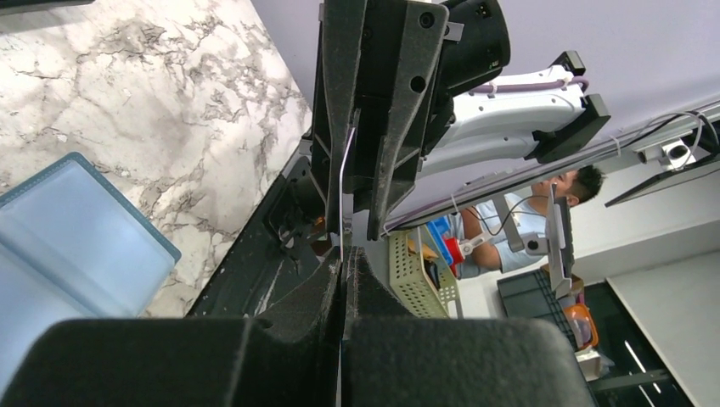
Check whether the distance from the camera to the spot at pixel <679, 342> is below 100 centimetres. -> No.
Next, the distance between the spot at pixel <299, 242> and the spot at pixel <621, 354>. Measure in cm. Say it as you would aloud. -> Three hundred fifteen centimetres.
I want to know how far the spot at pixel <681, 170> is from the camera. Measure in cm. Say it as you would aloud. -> Fifty-seven centimetres.
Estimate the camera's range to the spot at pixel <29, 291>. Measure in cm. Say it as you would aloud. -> Nineteen centimetres.
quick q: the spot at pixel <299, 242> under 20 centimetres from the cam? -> No.
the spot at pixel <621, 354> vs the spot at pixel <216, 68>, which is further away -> The spot at pixel <621, 354>.
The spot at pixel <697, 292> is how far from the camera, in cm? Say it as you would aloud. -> Two hundred seventy-six centimetres.
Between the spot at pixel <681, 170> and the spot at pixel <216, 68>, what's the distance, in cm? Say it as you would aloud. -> Seventy centimetres.
